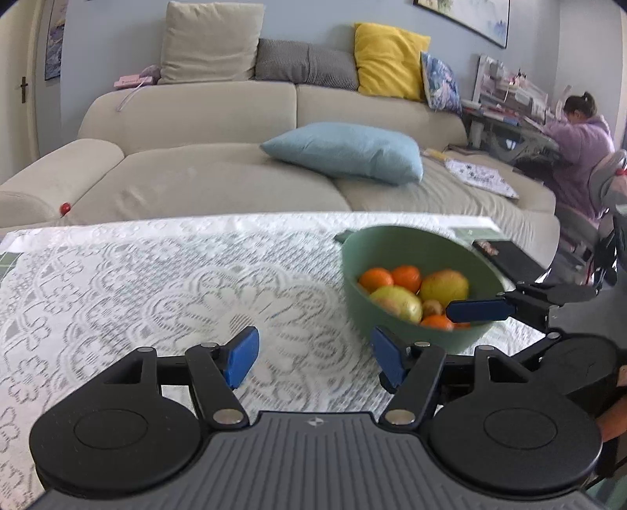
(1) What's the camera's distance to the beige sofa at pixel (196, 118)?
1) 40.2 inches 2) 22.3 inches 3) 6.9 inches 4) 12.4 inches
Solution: 1)
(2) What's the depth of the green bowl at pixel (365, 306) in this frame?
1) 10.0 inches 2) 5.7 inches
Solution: 1)
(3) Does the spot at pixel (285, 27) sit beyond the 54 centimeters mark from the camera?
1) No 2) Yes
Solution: 2)
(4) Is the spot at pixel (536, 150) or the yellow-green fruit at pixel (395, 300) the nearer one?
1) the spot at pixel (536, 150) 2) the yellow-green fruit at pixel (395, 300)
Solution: 2)
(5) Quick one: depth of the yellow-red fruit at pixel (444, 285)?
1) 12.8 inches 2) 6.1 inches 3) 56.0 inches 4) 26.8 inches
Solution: 1)
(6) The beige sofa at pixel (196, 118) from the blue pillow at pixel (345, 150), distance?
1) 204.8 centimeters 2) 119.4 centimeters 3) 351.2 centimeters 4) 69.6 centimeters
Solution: 4)
